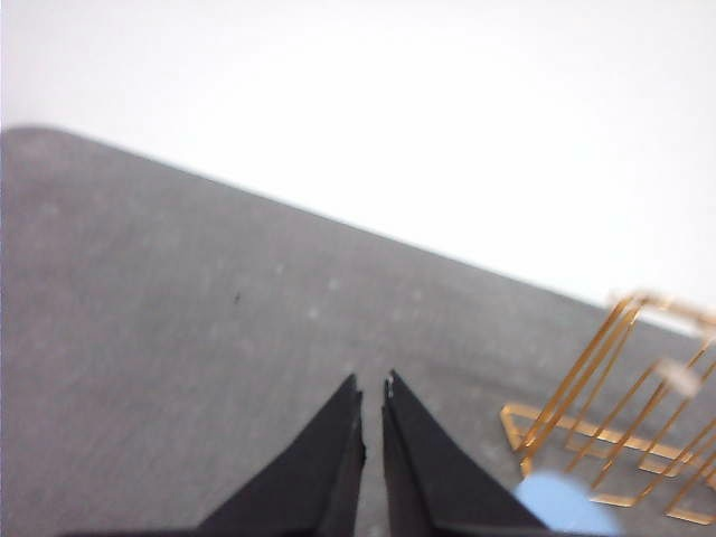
Please give distance of the spot at pixel column 247, row 365 from the spot at pixel column 137, row 365. (in centimeters) A rough figure will do.
Around 8 centimeters, point to point.
depth check: the spot at pixel column 592, row 486 vs the spot at pixel column 137, row 365, which is farther
The spot at pixel column 592, row 486 is more distant.
Distance of the spot at pixel column 590, row 222 from camera < 30 centimeters?
no
How much more depth does the spot at pixel column 697, row 77 have than the spot at pixel column 247, row 365 in centimeters? A rough figure will do.
25 centimeters farther.
Which object, the spot at pixel column 700, row 125 or the spot at pixel column 437, row 457, has more distance to the camera?
The spot at pixel column 700, row 125, it's more distant.
How far is the spot at pixel column 592, row 486 from the spot at pixel column 590, row 222 in centimeters? A rough figure will do.
approx 44 centimeters
How far does the spot at pixel column 697, row 77 sit from the spot at pixel column 700, row 125 in centimeters? A rough figure will do.
7 centimeters
